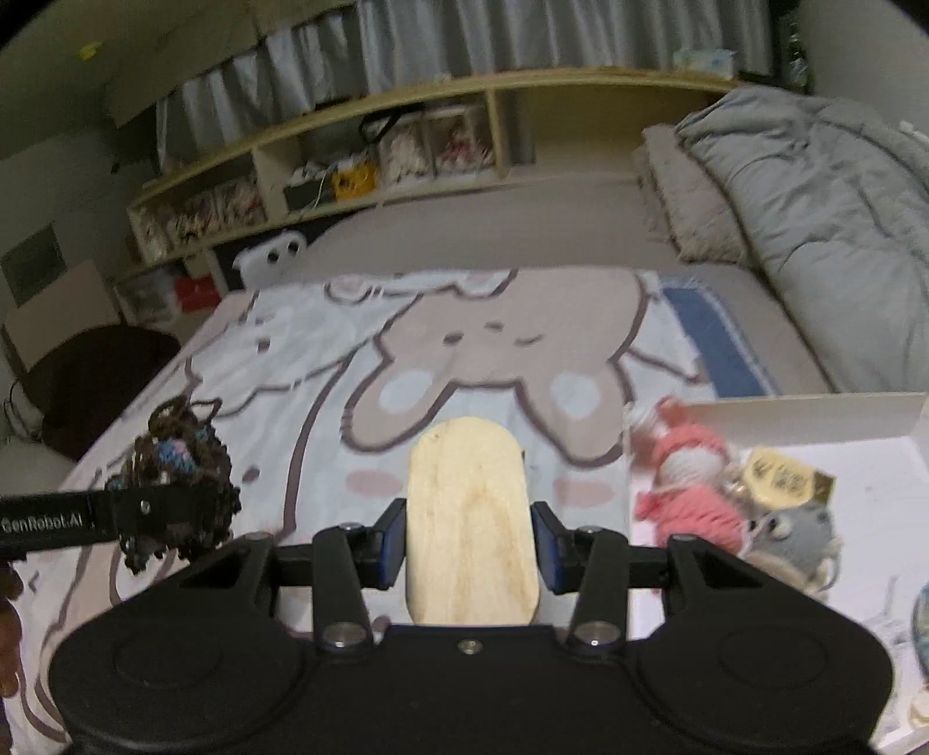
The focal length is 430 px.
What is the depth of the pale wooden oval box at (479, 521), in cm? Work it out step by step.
Physical span ≈ 3.6 cm
Endpoints: (406, 521), (530, 521)
Apparent span = 530 − 406 = 124 px
Depth = focal length × physical span / apparent span = 430 × 3.6 / 124 = 12.5 cm
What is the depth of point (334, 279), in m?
0.663
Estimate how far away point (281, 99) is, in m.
1.109
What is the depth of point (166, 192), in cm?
117.2
